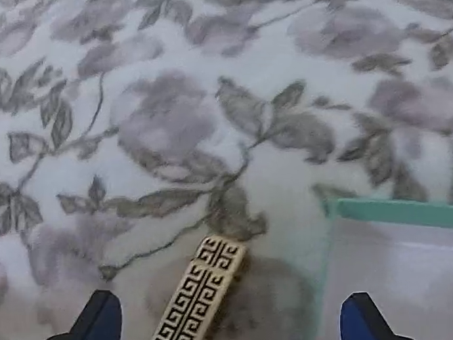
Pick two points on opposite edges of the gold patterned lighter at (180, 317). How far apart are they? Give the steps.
Real size ≈ 2.1 cm
Endpoints: (165, 309), (209, 332)
Size in the image = sqrt((209 - 165)^2 + (332 - 309)^2) = 50 px
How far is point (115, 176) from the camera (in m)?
0.223
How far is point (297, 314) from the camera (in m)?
0.170
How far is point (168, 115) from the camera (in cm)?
23.7
